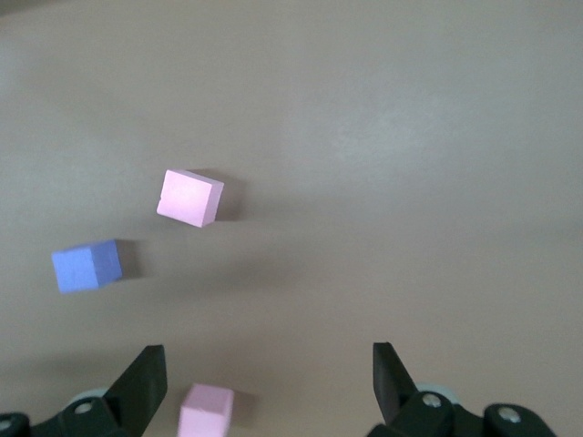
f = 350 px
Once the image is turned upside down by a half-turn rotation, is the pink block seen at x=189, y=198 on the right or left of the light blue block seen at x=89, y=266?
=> left
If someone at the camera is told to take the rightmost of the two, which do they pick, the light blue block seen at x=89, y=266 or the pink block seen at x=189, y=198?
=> the pink block
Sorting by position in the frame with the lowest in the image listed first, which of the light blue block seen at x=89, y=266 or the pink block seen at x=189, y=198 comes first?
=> the light blue block
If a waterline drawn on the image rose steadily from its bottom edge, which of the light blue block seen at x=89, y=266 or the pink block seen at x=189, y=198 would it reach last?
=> the pink block
